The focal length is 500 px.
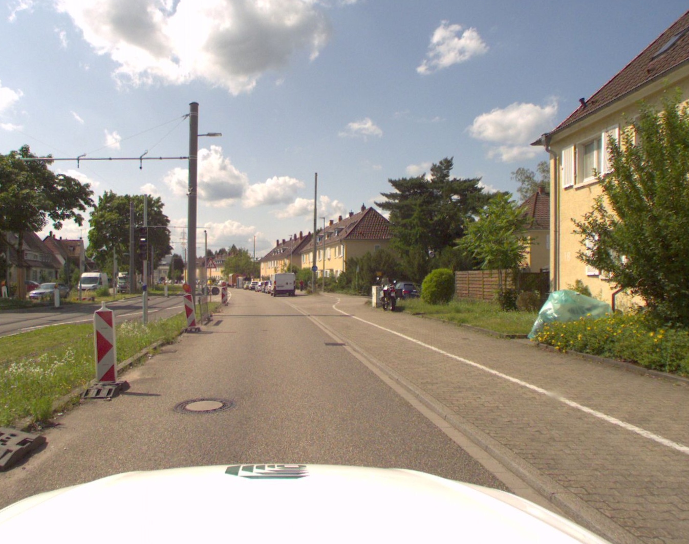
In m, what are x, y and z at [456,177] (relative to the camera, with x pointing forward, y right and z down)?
(59.32, 11.95, -10.49)

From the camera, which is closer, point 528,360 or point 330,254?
point 528,360

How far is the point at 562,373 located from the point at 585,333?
216cm

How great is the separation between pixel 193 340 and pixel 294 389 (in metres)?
6.79

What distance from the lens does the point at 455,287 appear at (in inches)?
1152

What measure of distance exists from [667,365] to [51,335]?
583 inches

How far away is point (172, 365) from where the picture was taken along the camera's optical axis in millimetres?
8899

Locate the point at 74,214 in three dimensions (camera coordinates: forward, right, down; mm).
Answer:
(32184, -19081, -4021)

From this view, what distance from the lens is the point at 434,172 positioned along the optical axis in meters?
59.3

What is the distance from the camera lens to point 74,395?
20.2 ft

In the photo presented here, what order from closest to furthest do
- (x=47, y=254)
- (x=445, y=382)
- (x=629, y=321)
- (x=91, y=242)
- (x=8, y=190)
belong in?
(x=445, y=382)
(x=629, y=321)
(x=8, y=190)
(x=91, y=242)
(x=47, y=254)

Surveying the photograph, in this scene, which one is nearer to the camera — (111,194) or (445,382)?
(445,382)

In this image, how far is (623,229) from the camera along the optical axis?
955 cm

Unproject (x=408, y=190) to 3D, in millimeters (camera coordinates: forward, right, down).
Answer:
(58024, 6540, -9106)

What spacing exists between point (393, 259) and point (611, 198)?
3921 cm

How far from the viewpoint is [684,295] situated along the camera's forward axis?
9.23 metres

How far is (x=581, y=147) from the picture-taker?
17587 millimetres

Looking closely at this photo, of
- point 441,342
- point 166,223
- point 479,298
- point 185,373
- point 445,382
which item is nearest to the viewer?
point 445,382

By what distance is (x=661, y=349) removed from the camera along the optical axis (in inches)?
334

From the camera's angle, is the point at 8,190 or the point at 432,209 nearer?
the point at 8,190

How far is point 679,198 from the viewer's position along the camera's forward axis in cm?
953

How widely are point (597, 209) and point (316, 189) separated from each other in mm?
39925

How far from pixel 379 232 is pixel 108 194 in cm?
3354
